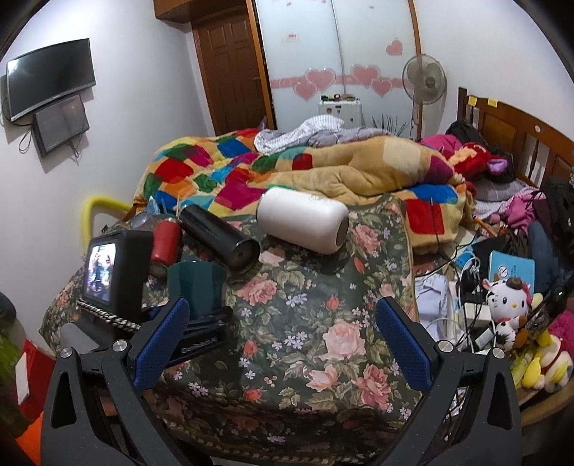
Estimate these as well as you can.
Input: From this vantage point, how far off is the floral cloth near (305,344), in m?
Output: Approx. 0.249 metres
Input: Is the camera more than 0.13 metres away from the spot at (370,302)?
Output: Yes
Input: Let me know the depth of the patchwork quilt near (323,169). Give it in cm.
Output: Approx. 67.9 centimetres
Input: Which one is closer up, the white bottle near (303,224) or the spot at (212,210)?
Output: The white bottle near (303,224)
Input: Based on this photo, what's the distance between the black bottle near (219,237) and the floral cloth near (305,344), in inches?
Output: Approx. 7.8 inches
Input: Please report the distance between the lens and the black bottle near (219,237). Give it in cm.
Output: Approx. 33.2 centimetres
